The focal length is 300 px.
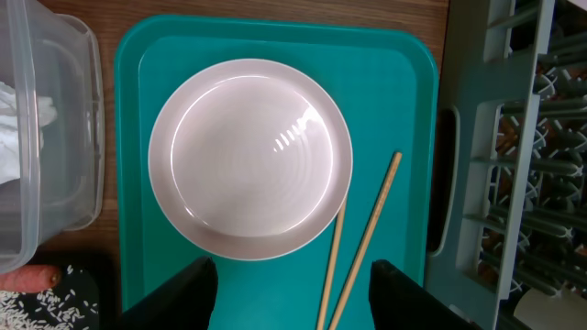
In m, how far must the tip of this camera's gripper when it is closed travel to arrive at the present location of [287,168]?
0.201

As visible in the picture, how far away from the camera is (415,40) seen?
28.6cm

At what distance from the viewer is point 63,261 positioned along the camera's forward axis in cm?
28.0

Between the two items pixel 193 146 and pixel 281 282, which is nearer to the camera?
pixel 193 146

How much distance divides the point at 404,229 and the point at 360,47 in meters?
0.197

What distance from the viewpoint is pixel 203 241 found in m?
0.279

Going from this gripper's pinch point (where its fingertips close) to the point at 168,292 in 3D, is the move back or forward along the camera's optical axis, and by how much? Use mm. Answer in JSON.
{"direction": "back", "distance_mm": 27}

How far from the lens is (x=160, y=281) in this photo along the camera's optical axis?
297 mm

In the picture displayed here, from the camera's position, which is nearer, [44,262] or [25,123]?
[25,123]

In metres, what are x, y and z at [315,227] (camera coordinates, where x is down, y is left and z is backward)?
(0.061, -0.021, -0.291)

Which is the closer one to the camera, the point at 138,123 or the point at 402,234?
the point at 138,123

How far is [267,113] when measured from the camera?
11.21 inches

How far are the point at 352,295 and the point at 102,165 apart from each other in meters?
0.284

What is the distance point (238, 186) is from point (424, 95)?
208 mm

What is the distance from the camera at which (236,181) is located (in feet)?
0.949

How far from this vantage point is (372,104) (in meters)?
0.303

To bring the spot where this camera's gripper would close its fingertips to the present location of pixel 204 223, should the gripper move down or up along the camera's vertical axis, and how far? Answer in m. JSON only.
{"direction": "down", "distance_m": 0.022}

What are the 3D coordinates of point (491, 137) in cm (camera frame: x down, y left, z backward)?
(-2.5, -17.1, -25.6)

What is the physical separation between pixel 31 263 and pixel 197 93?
221 mm

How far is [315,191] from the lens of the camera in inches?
11.76

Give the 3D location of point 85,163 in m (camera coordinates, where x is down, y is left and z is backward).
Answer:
(-0.002, 0.190, -0.270)

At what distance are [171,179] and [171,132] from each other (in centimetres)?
4.4

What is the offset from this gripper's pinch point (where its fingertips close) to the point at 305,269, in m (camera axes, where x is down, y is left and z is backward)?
(0.076, -0.013, -0.218)

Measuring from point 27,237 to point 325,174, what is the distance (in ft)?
0.753

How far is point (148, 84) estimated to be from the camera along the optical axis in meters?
0.275
